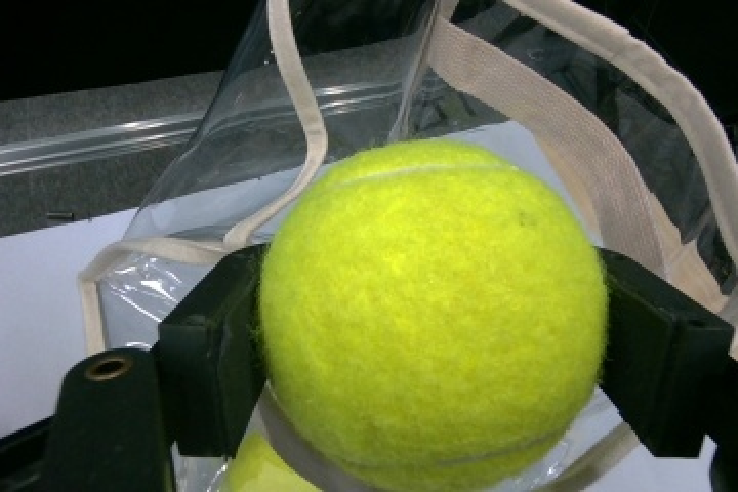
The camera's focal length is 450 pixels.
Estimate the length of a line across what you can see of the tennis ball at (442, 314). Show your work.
True size ≈ 6.0 cm
Endpoints: (261, 314), (605, 314)
Size in the image = 605 - 261 = 344 px
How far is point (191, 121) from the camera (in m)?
1.198
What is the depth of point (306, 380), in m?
0.073
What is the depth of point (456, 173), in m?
0.076
